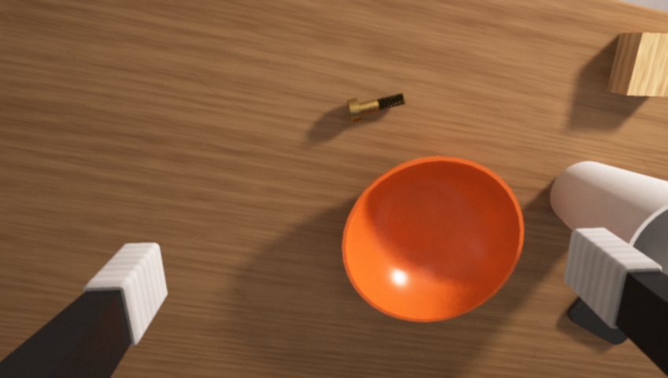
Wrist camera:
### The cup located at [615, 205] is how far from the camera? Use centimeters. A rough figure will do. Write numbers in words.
Thirty centimetres.

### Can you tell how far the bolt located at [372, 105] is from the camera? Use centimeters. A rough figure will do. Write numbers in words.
Thirty-four centimetres.

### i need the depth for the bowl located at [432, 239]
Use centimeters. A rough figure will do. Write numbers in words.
Thirty-nine centimetres.

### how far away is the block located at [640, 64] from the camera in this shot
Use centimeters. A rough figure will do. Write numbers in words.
Thirty-three centimetres.

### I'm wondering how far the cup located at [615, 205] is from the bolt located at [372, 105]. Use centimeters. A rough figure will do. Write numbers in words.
Eighteen centimetres.

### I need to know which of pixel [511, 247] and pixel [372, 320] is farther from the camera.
Pixel [372, 320].

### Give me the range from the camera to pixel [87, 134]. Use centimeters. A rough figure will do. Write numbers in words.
Thirty-five centimetres.

